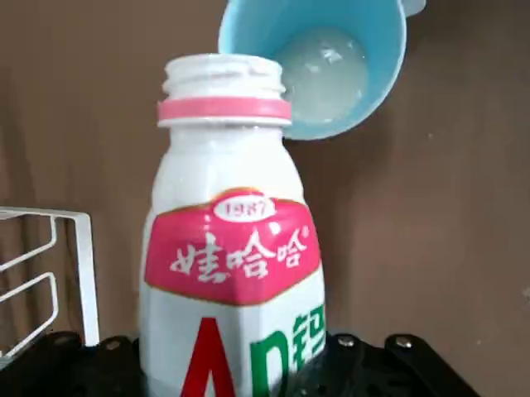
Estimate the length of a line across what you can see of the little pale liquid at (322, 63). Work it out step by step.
True span ≈ 5.5 cm
Edge pixels: (314, 28), (335, 119)
Span in pixels = √((335 − 314)² + (119 − 28)²) = 93 px
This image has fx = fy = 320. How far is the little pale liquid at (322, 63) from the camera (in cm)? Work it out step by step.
Distance = focal length × true span / span in pixels = 320 × 5.5 / 93 = 18.9 cm
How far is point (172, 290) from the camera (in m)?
0.077
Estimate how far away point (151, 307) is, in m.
0.081
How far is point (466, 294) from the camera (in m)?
0.212
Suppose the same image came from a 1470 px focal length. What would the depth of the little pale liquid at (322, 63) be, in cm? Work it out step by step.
Distance = focal length × true span / span in pixels = 1470 × 5.5 / 93 = 86.9 cm
